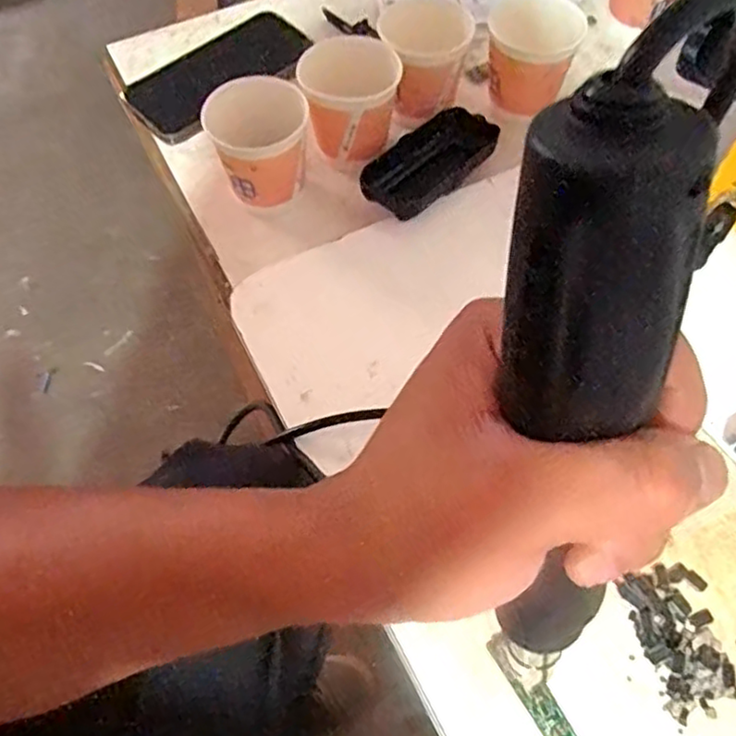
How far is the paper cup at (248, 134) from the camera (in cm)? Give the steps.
Endpoints: (260, 75), (260, 209)
Real span ≈ 9.4 cm
Apparent span = 209 − 75 = 134 px
Focal length ≈ 660 px
Depth = focal length × real span / apparent span = 660 × 9.4 / 134 = 46.3 cm
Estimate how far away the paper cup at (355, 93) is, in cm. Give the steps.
Endpoints: (343, 35), (343, 168)
Real span ≈ 9.6 cm
Apparent span = 168 − 35 = 133 px
Depth = focal length × real span / apparent span = 660 × 9.6 / 133 = 47.6 cm
